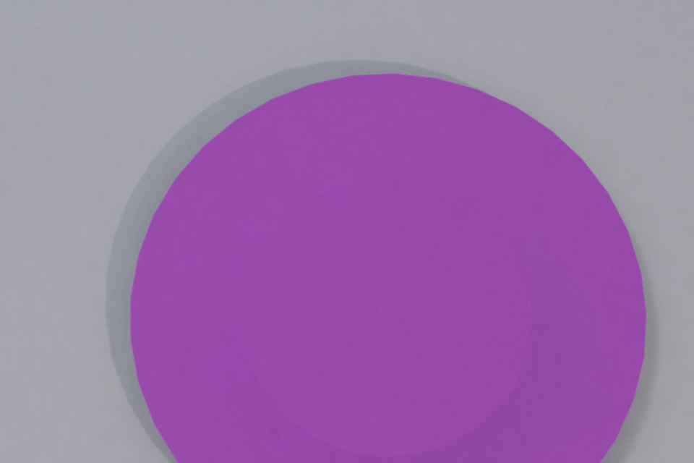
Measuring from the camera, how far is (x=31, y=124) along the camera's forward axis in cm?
62.9

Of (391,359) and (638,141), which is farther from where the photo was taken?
(638,141)

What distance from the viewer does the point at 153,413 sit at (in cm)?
56.9

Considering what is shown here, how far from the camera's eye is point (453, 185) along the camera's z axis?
2.008 ft

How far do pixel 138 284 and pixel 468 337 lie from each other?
13.7 centimetres

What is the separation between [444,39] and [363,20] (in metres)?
0.037

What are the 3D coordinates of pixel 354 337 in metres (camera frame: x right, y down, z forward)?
(0.003, 0.043, 0.590)

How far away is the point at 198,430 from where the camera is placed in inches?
22.37

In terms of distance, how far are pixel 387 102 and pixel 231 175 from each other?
0.242ft

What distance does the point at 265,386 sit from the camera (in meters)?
0.583

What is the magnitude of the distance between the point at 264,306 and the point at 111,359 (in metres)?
0.066

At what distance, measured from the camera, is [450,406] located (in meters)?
0.580

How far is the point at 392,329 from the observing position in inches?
23.28

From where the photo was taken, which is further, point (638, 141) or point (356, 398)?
point (638, 141)

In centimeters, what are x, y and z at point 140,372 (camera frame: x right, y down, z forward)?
(-8.2, 5.6, 57.5)

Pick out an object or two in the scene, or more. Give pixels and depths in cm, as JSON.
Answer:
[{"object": "plate", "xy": [387, 286], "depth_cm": 59.8}]

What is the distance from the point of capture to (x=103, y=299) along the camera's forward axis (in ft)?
1.971
